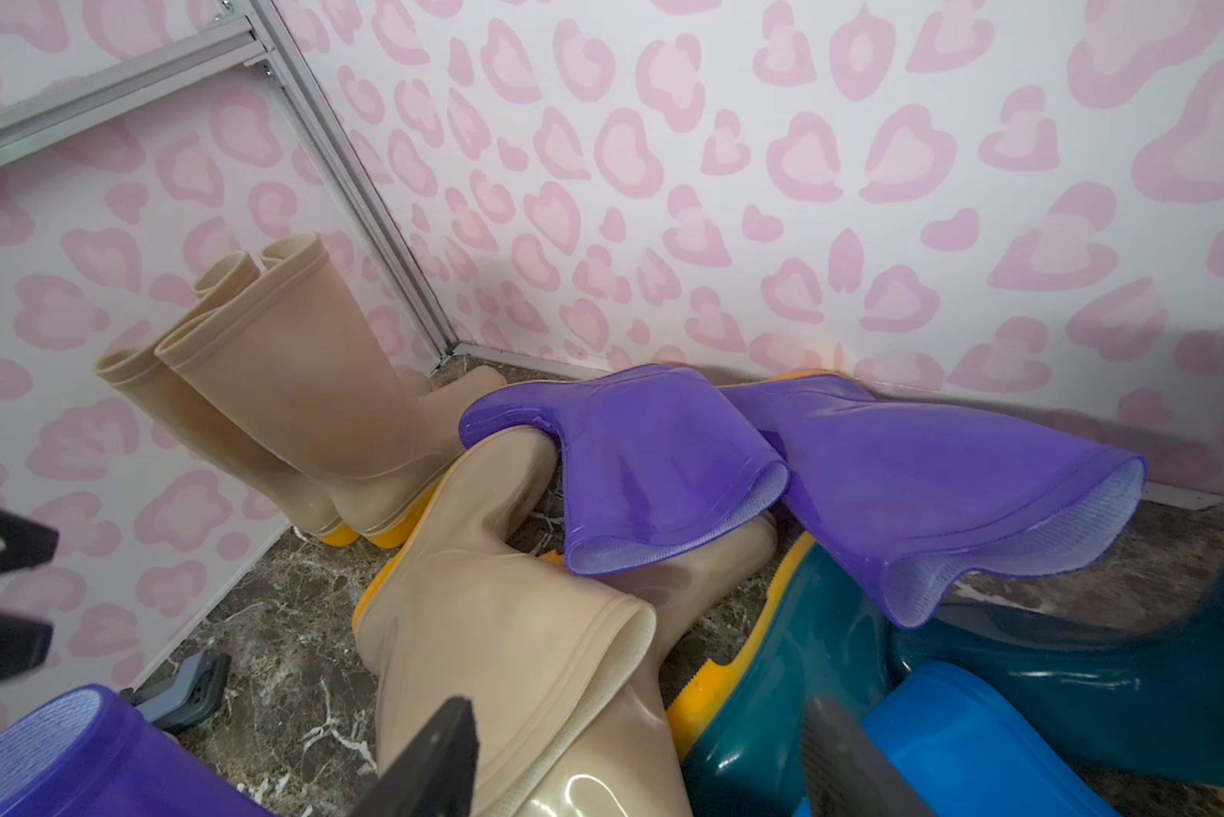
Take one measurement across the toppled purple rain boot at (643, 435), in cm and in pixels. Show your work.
Physical size ≈ 15.6 cm
Opposite edges: (564, 502), (707, 382)
Apparent size = sqrt((707 - 564)^2 + (502 - 382)^2) = 187 px
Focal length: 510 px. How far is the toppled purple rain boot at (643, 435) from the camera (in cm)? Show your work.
Distance from the camera = focal length * physical size / apparent size = 510 * 15.6 / 187 = 42.5 cm
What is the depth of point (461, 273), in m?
0.704
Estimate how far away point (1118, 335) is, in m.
0.374
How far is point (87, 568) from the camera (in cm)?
53.0
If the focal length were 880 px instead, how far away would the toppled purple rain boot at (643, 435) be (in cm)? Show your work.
Distance from the camera = focal length * physical size / apparent size = 880 * 15.6 / 187 = 73.4 cm
